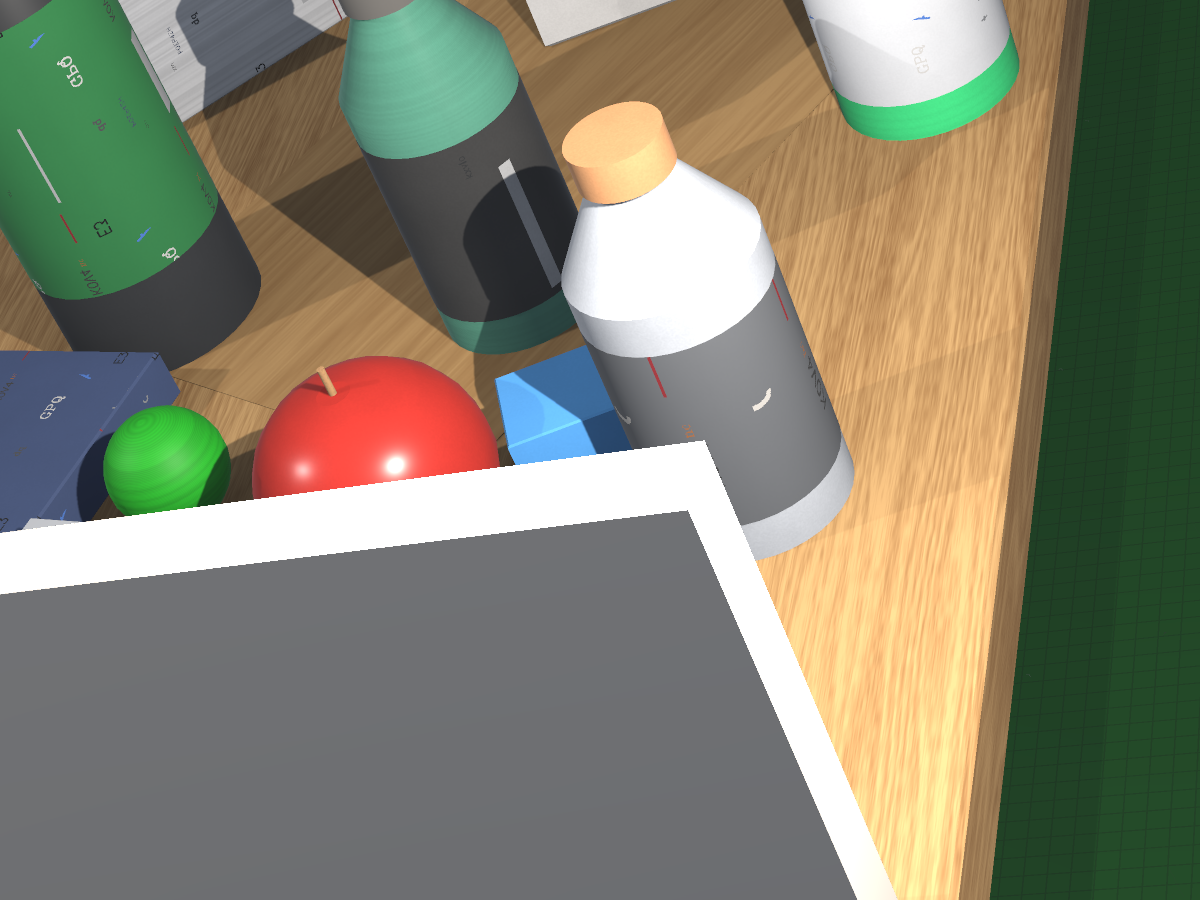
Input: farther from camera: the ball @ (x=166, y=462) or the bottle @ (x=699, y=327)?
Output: The ball.
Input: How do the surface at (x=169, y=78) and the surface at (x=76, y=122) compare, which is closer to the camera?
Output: The surface at (x=76, y=122).
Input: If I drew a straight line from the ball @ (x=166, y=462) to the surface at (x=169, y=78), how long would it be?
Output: Roughly 280 mm.
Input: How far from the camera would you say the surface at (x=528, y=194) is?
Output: Roughly 958 mm.
